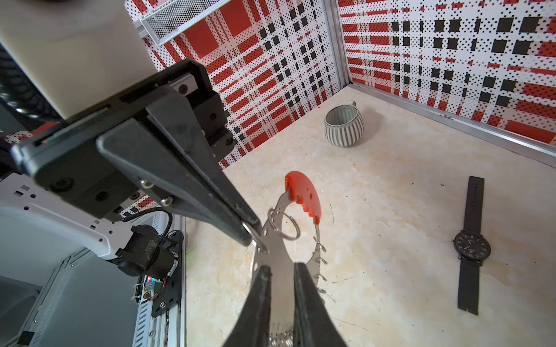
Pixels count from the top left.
the striped cup at pixel (344,126) how wide
Measure in meters.
0.097 m
nearer the camera? the striped cup at pixel (344,126) or the black wristwatch at pixel (471,249)
the black wristwatch
What's the distance between the striped cup at pixel (344,126) and the black wristwatch at pixel (471,249) in meters?
0.312 m
